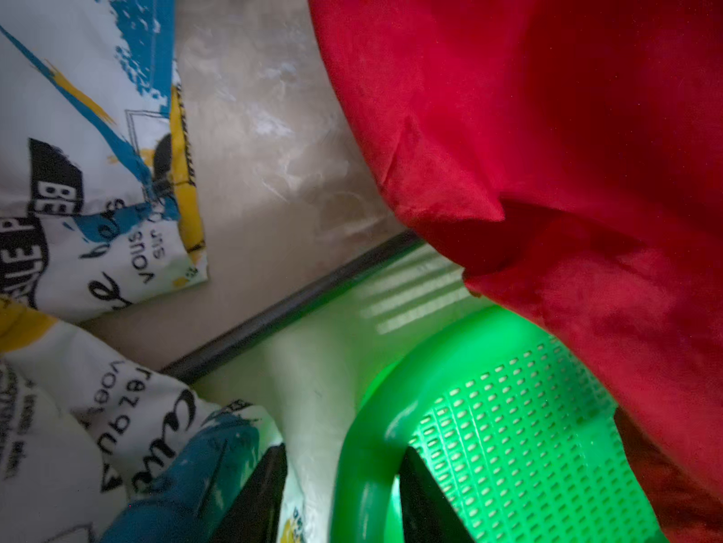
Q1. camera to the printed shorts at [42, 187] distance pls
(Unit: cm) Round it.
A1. 12

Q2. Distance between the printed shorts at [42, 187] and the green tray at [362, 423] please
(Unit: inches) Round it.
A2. 6

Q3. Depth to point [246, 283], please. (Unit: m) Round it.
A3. 0.15

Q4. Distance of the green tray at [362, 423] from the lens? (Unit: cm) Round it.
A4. 9

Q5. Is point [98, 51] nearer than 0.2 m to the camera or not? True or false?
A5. true

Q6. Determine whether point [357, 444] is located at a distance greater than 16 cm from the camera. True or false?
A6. false

